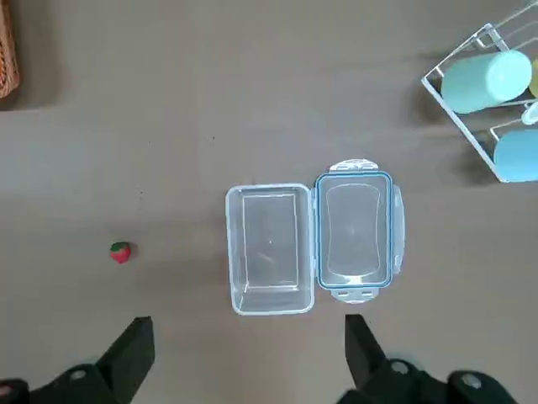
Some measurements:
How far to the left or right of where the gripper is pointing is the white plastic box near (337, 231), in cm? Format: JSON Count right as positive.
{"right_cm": 12.3}
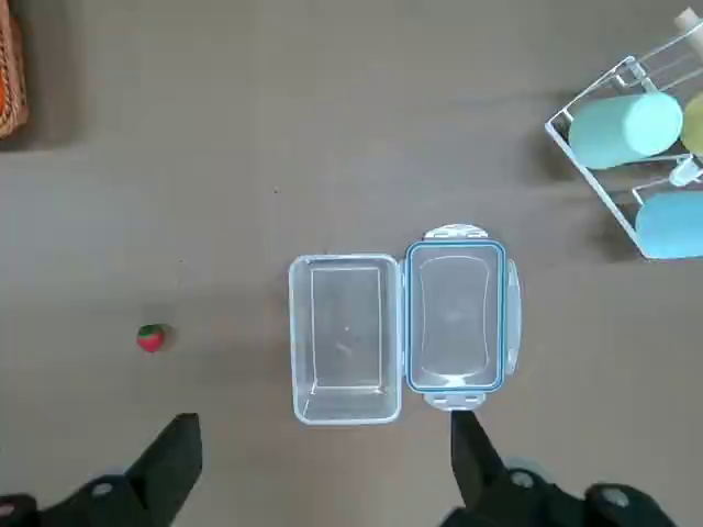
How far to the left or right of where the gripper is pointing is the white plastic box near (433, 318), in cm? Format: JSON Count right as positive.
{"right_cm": 11.3}
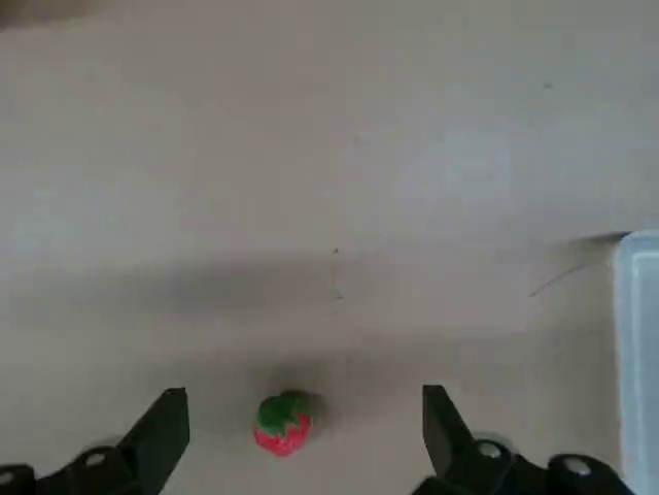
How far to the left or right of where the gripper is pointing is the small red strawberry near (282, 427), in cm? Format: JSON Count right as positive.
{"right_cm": -1.9}
